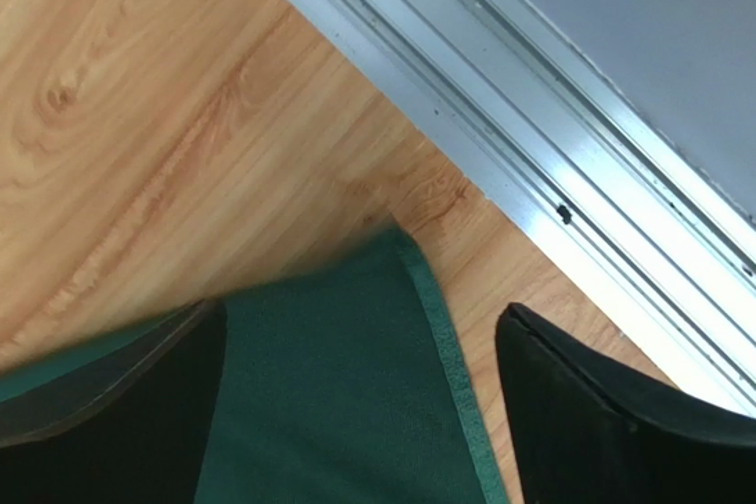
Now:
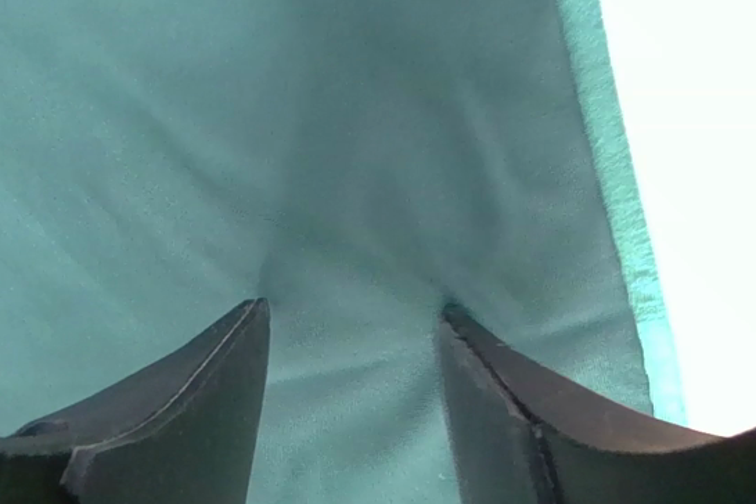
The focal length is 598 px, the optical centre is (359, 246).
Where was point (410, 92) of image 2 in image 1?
out of view
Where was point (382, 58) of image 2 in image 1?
out of view
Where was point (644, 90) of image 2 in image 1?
out of view
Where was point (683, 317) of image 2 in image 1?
out of view
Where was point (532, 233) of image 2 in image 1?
out of view
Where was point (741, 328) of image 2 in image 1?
out of view
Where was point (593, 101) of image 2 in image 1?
out of view
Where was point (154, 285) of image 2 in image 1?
out of view
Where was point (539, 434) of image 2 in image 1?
on the gripper
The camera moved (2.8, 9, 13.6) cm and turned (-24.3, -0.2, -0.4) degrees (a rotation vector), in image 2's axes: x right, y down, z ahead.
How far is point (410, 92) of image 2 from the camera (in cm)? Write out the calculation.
Same point in image 1: out of view, so can't triangulate
Depth ~ 12.8 cm
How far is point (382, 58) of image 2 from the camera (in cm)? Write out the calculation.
Same point in image 1: out of view, so can't triangulate
Depth ~ 12.5 cm
